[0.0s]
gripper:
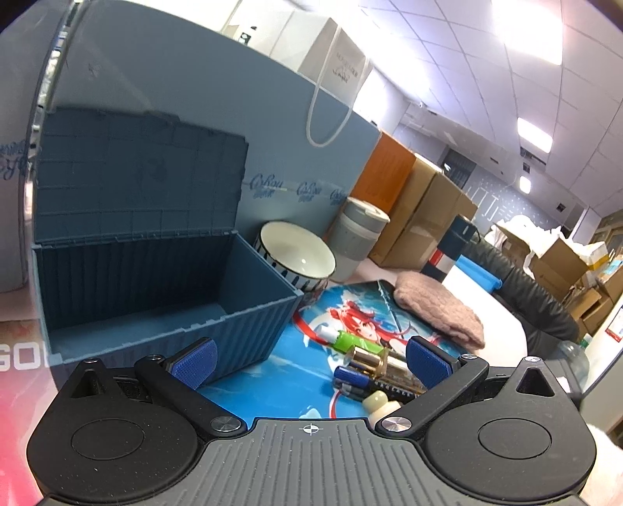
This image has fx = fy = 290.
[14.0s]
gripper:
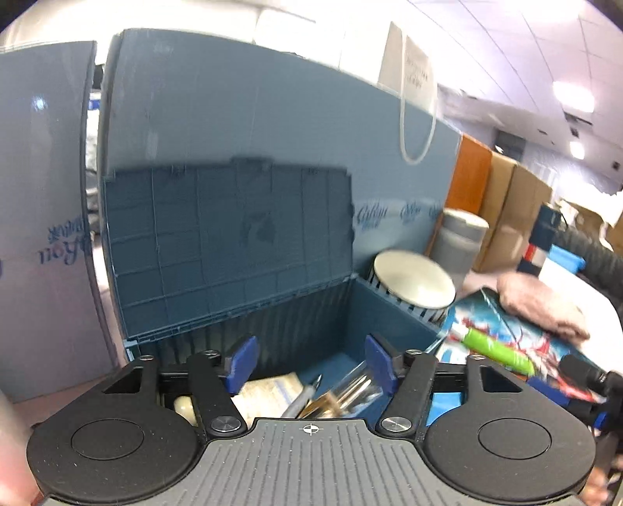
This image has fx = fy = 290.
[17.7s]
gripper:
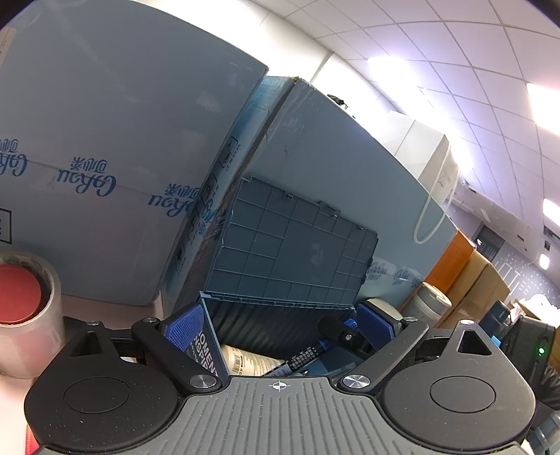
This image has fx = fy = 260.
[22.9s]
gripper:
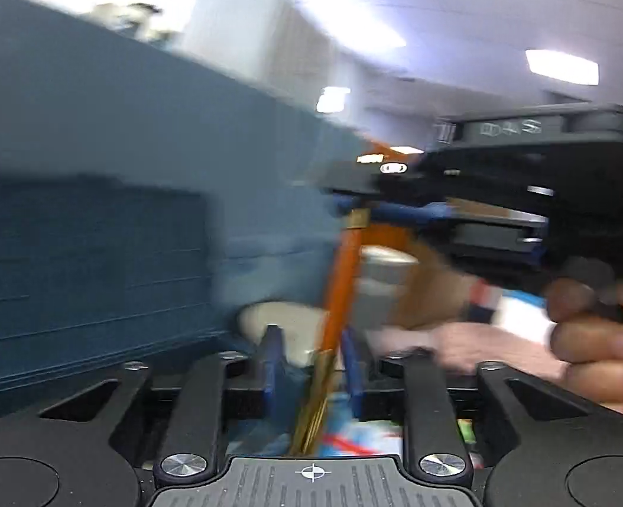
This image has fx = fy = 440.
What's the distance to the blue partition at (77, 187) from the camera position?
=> Approximately 8.4in.
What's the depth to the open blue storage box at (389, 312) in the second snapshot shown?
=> Approximately 9.8in.
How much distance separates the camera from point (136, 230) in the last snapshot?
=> Approximately 9.9in.
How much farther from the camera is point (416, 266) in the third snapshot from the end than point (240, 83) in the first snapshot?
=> 5.1in.
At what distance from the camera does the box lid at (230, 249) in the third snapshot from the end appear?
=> Approximately 7.3in.
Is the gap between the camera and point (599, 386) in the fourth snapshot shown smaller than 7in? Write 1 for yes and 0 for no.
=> 1
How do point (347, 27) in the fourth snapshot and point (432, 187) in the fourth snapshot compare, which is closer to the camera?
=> Point (432, 187) in the fourth snapshot.
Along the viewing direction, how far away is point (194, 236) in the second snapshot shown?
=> Approximately 6.5in.
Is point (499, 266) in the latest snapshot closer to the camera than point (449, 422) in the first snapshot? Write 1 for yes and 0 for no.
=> 0
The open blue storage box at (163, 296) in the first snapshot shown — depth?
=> Approximately 10.6in.
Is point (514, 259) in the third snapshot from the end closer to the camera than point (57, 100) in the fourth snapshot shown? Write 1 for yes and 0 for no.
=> 0
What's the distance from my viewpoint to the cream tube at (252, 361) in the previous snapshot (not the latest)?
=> Approximately 9.3in.
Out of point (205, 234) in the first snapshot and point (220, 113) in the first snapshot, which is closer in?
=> Point (220, 113) in the first snapshot.
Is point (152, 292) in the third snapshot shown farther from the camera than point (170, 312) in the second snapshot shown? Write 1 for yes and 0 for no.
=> 1
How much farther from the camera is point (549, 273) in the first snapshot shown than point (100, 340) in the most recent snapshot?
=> 46.4in.
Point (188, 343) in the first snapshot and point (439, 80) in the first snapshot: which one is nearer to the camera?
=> Point (188, 343) in the first snapshot.
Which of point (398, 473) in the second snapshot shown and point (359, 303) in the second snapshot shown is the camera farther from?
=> Point (359, 303) in the second snapshot shown.
